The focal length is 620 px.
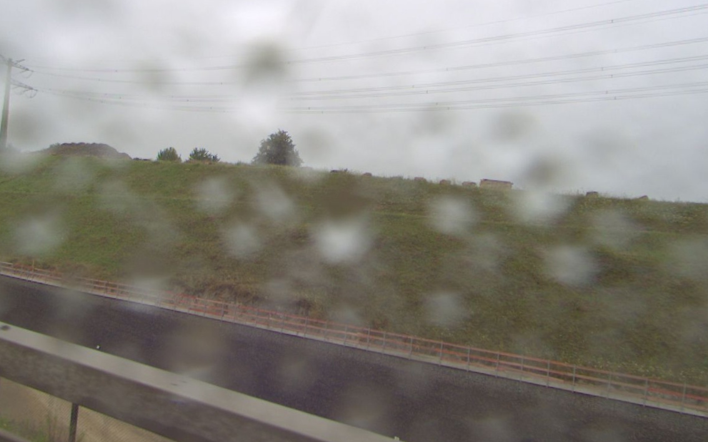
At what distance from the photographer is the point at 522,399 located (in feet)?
122

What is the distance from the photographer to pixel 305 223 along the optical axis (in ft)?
202

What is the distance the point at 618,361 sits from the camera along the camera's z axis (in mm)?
39104

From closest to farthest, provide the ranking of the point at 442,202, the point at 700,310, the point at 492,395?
the point at 492,395 → the point at 700,310 → the point at 442,202

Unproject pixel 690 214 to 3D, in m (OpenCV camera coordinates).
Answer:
(27.29, -0.43, 54.47)

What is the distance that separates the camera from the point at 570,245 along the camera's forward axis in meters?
50.4

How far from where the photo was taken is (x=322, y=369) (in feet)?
142

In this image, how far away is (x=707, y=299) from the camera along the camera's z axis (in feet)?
140

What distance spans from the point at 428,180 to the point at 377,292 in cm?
2213

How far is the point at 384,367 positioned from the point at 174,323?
64.4 feet

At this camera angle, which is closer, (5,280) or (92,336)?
(92,336)

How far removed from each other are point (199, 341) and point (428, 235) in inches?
858

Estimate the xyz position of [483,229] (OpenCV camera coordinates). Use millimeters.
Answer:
(10919, 723, 54627)

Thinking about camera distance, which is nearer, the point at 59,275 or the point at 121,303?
the point at 121,303

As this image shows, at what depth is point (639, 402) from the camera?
3474cm

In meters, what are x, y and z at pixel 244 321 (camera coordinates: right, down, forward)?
(-8.62, 7.50, 47.15)

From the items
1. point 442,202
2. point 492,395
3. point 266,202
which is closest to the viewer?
point 492,395

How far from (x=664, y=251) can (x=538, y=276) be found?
8.80 meters

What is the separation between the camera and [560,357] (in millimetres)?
39251

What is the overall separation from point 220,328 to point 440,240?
2014 cm

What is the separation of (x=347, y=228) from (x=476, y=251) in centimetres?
1290

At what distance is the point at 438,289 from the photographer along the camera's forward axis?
48.4 metres
